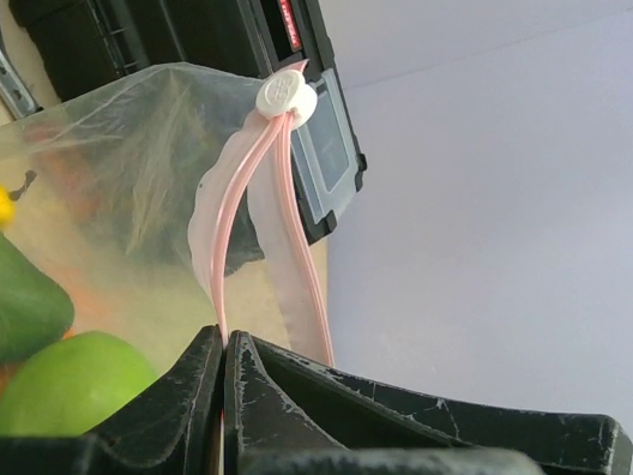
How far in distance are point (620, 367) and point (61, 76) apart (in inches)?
32.62

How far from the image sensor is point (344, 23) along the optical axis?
0.916 meters

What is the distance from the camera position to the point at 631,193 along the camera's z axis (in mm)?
854

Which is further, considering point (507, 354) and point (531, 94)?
point (531, 94)

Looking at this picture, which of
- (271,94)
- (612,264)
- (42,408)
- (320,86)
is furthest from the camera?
(612,264)

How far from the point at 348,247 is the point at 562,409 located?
44.5 centimetres

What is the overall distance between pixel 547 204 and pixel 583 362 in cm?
25.5

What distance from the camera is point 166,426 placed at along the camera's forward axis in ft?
0.246

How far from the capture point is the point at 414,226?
3.235 ft

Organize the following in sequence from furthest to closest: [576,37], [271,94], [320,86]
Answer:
[576,37] > [320,86] > [271,94]

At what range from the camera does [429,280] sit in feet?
3.118

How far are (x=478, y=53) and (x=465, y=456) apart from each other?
42.40 inches

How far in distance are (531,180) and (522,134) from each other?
0.085 metres

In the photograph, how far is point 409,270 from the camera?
3.182 feet

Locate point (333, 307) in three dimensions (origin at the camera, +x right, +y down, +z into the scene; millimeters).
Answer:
(30, 136, 1014)

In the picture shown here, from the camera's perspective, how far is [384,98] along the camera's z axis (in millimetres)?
1077

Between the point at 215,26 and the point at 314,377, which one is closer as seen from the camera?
the point at 314,377

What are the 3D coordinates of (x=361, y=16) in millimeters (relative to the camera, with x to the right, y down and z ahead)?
(73, -375, 900)

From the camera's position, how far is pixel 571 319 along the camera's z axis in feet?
2.767

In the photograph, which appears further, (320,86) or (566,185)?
(566,185)

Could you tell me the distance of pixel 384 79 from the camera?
1.086 metres

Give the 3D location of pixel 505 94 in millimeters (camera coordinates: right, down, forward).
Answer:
(332, -255, 974)

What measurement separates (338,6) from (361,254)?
17.40 inches
